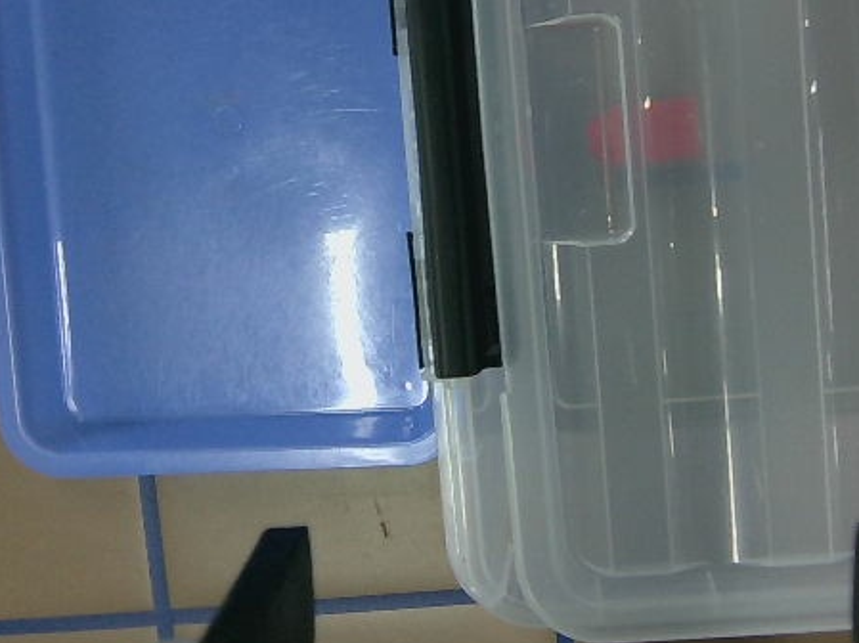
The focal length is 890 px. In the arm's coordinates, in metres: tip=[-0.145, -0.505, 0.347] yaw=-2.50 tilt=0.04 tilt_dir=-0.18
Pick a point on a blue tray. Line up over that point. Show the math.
Blue tray: pixel (184, 79)
Where the gripper would land: (558, 270)
Error right in the image ≈ -0.211 m
Error up in the image ≈ 0.110 m
Image right, in the arm's axes = (cos(yaw), sin(yaw)) = (cos(-2.50), sin(-2.50)) = (-0.801, -0.598)
Image up, in the arm's axes = (-sin(yaw), cos(yaw)) = (0.598, -0.801)
Move = error right × image right + error up × image up = -0.211 × (-0.801, -0.598) + 0.110 × (0.598, -0.801) = (0.235, 0.038) m
Target = tip + move = (-0.145, -0.505) + (0.235, 0.038) = (0.090, -0.467) m
Distance to move = √(0.235² + 0.038²) = 0.238 m
Lined up before the move (within 0.02 m)? 0.238 ≥ 0.02, so no
